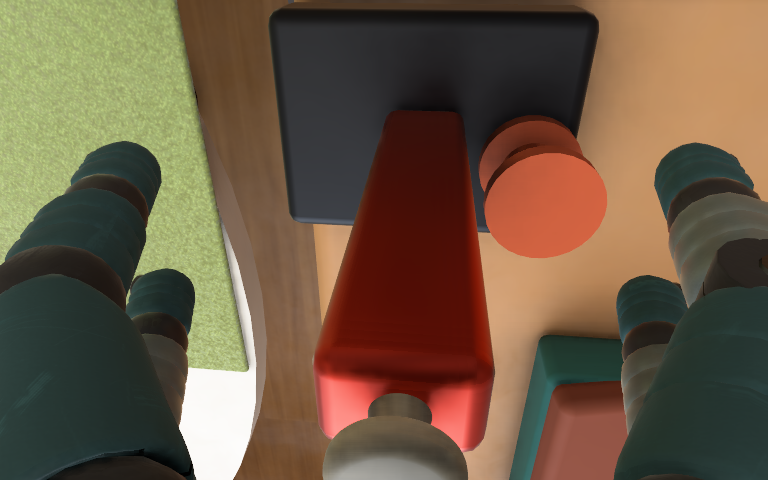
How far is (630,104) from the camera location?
0.280 m

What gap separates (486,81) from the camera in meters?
0.243

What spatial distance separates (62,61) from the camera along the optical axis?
0.356m

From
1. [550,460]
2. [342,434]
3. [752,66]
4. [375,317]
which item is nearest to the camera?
[342,434]

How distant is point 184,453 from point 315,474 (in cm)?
199.6

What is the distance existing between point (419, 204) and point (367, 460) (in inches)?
3.54

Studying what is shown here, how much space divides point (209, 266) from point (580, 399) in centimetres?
31.4

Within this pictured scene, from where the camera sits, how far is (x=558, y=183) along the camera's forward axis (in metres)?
0.212

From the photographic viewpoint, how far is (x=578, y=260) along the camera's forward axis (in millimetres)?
336

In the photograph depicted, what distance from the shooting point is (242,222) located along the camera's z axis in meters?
0.458

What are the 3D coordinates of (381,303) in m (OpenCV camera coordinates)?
(-0.001, 0.015, 0.117)

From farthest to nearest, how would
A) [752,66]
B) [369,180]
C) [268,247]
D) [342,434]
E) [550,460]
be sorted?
[268,247] > [550,460] > [752,66] > [369,180] > [342,434]

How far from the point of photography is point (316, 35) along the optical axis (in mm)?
241

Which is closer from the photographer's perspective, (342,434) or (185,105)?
(342,434)

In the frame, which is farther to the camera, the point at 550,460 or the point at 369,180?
the point at 550,460

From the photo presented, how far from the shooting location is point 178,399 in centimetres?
10.7

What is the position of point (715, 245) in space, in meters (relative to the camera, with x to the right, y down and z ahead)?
(0.052, 0.001, 0.078)

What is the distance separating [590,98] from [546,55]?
0.062 meters

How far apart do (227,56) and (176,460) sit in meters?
1.160

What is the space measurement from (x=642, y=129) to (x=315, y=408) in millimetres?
1550

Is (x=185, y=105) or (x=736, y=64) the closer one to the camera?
(x=736, y=64)

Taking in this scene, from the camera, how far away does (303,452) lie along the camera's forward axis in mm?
1784

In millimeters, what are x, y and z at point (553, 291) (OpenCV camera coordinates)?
(120, 36, 351)
